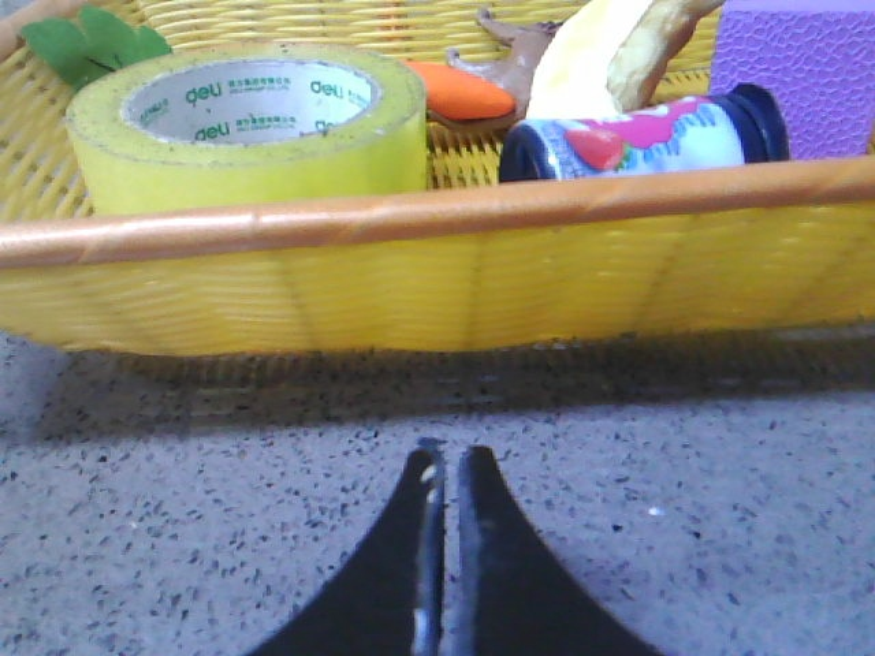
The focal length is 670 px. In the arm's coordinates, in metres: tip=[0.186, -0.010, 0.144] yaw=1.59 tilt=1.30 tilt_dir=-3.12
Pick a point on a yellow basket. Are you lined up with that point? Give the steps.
Yellow basket: at (409, 287)
Where the gripper would land if lowered straight down: (454, 612)
Gap right in the image ≈ -0.006 m
Gap up in the image ≈ 0.051 m
Image right, in the arm's axes = (cos(yaw), sin(yaw)) = (cos(1.59), sin(1.59)) = (-0.019, 1.000)
Image up, in the arm's axes = (-sin(yaw), cos(yaw)) = (-1.000, -0.019)
Move = gap right × image right + gap up × image up = -0.006 × (-0.019, 1.000) + 0.051 × (-1.000, -0.019) = (-0.051, -0.007) m
New position = tip + move = (0.186, -0.010) + (-0.051, -0.007) = (0.135, -0.017) m
Length of the move = √((-0.051)² + (-0.007)²) = 0.051 m
Lined up (within 0.02 m)? 0.051 ≥ 0.02, so no
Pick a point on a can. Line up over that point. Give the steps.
Can: at (643, 129)
Where the gripper would land if lowered straight down: (454, 612)
Gap right in the image ≈ 0.063 m
Gap up in the image ≈ 0.117 m
Image right, in the arm's axes = (cos(yaw), sin(yaw)) = (cos(1.59), sin(1.59)) = (-0.019, 1.000)
Image up, in the arm's axes = (-sin(yaw), cos(yaw)) = (-1.000, -0.019)
Move = gap right × image right + gap up × image up = 0.063 × (-0.019, 1.000) + 0.117 × (-1.000, -0.019) = (-0.118, 0.061) m
New position = tip + move = (0.186, -0.010) + (-0.118, 0.061) = (0.068, 0.051) m
Length of the move = √((-0.118)² + 0.061²) = 0.133 m
Lined up before the move (within 0.02 m)? 0.133 ≥ 0.02, so no
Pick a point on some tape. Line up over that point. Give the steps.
Tape: at (245, 123)
Where the gripper would land if lowered straight down: (454, 612)
Gap right in the image ≈ -0.073 m
Gap up in the image ≈ 0.180 m
Image right, in the arm's axes = (cos(yaw), sin(yaw)) = (cos(1.59), sin(1.59)) = (-0.019, 1.000)
Image up, in the arm's axes = (-sin(yaw), cos(yaw)) = (-1.000, -0.019)
Move = gap right × image right + gap up × image up = -0.073 × (-0.019, 1.000) + 0.180 × (-1.000, -0.019) = (-0.179, -0.076) m
New position = tip + move = (0.186, -0.010) + (-0.179, -0.076) = (0.007, -0.086) m
Length of the move = √((-0.179)² + (-0.076)²) = 0.194 m
Lined up before the move (within 0.02 m)? 0.194 ≥ 0.02, so no
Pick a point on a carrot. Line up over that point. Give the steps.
Carrot: at (460, 93)
Where the gripper would land if lowered straight down: (454, 612)
Gap right in the image ≈ 0.013 m
Gap up in the image ≈ 0.223 m
Image right, in the arm's axes = (cos(yaw), sin(yaw)) = (cos(1.59), sin(1.59)) = (-0.019, 1.000)
Image up, in the arm's axes = (-sin(yaw), cos(yaw)) = (-1.000, -0.019)
Move = gap right × image right + gap up × image up = 0.013 × (-0.019, 1.000) + 0.223 × (-1.000, -0.019) = (-0.223, 0.009) m
New position = tip + move = (0.186, -0.010) + (-0.223, 0.009) = (-0.037, -0.001) m
Length of the move = √((-0.223)² + 0.009²) = 0.223 m
Lined up before the move (within 0.02 m)? 0.223 ≥ 0.02, so no
